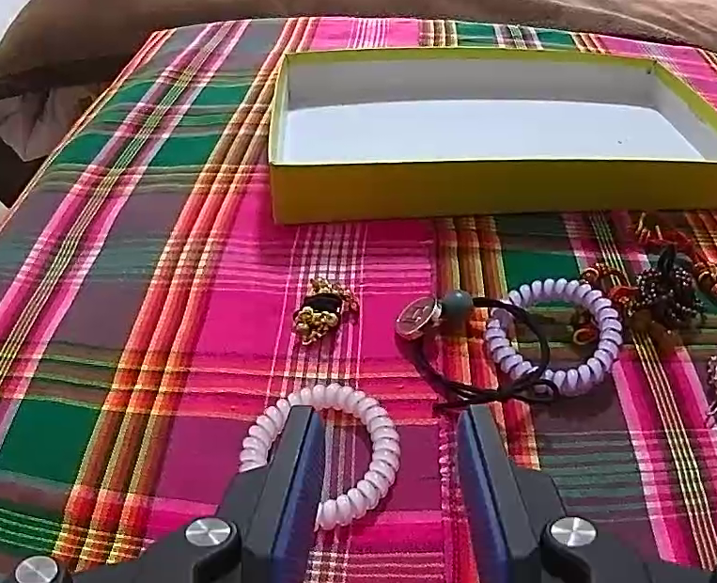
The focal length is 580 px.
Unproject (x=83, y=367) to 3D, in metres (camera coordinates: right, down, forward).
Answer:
(-0.112, 0.031, 0.216)

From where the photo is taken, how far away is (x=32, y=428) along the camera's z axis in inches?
7.59

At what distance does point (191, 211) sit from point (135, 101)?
0.497 feet

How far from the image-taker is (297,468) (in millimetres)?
99

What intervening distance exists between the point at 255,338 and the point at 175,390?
39mm

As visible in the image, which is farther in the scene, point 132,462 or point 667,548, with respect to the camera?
point 132,462

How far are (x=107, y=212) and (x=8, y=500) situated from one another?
17.0cm

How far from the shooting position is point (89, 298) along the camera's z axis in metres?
0.245

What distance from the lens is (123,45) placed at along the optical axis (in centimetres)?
75.1

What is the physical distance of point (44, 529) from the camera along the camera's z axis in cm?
16.3

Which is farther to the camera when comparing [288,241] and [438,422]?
[288,241]

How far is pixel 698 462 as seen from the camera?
7.02 inches

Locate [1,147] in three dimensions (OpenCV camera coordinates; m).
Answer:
(-0.657, -0.255, 0.887)

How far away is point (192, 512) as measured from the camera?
174mm

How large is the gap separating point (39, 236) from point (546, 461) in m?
0.267

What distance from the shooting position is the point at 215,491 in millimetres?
180

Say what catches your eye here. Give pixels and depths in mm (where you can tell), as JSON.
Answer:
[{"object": "pink-white coil hair tie", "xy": [366, 480]}, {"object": "plaid cloth", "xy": [102, 367], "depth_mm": 217}, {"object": "empty yellow box", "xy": [516, 183], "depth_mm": 268}, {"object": "purple coil", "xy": [553, 338], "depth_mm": 226}, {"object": "gold charm", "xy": [323, 315], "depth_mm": 224}]

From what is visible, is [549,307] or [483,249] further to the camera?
[483,249]
